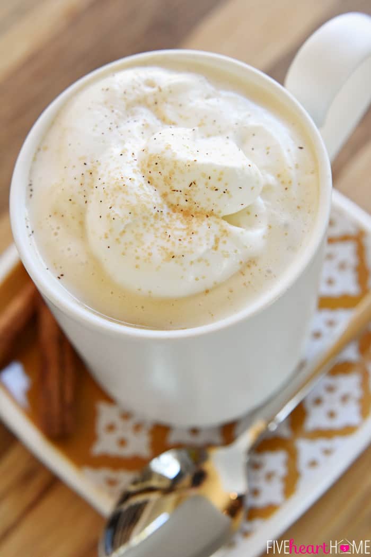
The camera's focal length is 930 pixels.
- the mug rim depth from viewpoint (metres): 0.23
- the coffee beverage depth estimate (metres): 0.25
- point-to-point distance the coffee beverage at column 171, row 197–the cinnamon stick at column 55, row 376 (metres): 0.10
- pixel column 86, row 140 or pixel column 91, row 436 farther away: pixel column 91, row 436
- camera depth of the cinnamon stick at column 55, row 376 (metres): 0.31
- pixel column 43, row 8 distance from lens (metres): 0.41
